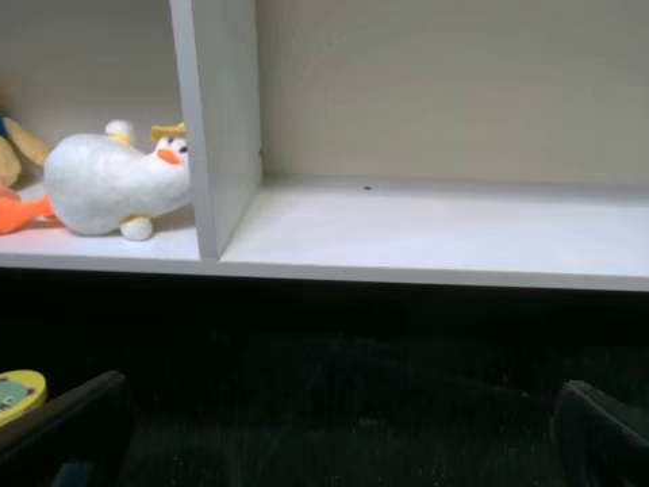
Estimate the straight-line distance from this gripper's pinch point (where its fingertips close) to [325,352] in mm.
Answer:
278

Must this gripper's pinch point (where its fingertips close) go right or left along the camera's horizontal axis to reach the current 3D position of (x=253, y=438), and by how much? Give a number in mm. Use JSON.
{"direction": "left", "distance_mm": 51}

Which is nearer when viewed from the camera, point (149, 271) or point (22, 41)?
point (149, 271)

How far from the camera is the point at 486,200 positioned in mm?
429

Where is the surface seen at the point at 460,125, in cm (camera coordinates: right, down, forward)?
(14.1, -12.3, 45.3)

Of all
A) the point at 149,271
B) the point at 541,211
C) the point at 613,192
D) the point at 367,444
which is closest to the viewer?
the point at 367,444

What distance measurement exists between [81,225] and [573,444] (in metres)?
0.353

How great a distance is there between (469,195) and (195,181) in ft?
0.892

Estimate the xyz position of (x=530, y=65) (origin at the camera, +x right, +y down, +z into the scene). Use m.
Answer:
(0.202, -0.174, 0.423)

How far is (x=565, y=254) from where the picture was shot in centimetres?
32.7

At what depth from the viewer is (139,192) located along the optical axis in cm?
33.3

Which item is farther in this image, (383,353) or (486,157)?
(486,157)

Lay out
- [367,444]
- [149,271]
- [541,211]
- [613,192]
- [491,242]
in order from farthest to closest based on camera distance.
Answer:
[613,192], [541,211], [491,242], [149,271], [367,444]

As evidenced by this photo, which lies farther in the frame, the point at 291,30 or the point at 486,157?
the point at 486,157

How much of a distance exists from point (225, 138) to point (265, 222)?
8.1 cm

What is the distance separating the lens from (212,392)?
12.97 inches

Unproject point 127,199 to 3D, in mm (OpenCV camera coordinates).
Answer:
(-145, -33, 334)

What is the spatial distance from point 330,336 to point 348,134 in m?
0.212

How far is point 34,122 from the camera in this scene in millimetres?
446

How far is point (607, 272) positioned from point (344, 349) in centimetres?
20.8

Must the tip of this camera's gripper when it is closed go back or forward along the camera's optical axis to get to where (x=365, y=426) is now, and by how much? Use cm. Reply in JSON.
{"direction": "forward", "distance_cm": 20.2}

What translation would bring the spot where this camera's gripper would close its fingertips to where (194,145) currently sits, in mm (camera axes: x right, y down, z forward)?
(-88, -94, 188)

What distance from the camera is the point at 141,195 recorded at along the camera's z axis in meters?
0.334

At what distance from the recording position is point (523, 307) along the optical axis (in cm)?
42.8

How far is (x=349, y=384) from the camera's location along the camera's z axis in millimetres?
337

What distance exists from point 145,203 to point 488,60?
0.341m

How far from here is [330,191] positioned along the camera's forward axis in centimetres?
44.9
